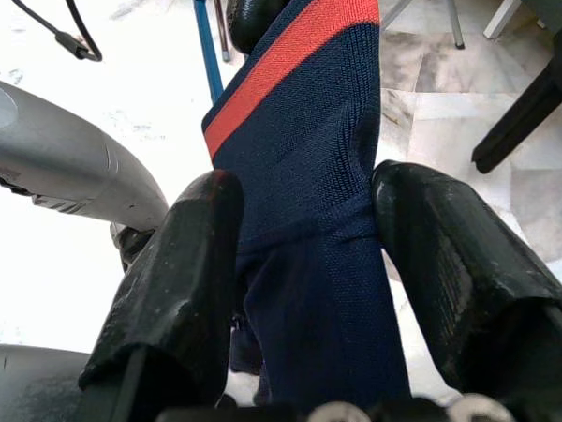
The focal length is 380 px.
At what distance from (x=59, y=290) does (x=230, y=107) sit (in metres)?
0.89

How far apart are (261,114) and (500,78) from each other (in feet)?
4.43

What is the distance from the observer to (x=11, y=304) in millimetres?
851

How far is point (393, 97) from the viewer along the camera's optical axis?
1147 millimetres

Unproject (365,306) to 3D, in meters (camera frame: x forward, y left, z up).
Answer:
(0.086, -0.019, -0.021)

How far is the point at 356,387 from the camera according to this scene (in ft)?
0.28

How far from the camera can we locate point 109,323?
0.07 m

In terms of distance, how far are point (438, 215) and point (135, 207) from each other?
0.44 metres

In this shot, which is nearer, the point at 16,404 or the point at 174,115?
the point at 16,404

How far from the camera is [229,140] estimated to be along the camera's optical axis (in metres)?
0.17

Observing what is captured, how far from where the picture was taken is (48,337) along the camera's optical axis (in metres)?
0.83

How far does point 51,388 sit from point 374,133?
0.955 feet

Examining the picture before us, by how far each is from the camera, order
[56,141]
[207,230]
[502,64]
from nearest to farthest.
1. [207,230]
2. [56,141]
3. [502,64]

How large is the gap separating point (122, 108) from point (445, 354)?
1179 mm

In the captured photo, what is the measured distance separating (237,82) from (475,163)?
3.362 ft

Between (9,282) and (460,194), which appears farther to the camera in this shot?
(9,282)

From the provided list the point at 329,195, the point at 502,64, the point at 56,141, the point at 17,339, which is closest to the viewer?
the point at 329,195

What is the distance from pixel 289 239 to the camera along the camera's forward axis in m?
0.11

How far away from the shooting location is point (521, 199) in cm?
101.2

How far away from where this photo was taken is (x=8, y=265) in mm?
888

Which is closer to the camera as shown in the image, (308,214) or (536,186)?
(308,214)

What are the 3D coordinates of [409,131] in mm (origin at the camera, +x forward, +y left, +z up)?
(1088, -371, 229)

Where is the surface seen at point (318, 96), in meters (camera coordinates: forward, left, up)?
(0.114, -0.011, 0.035)
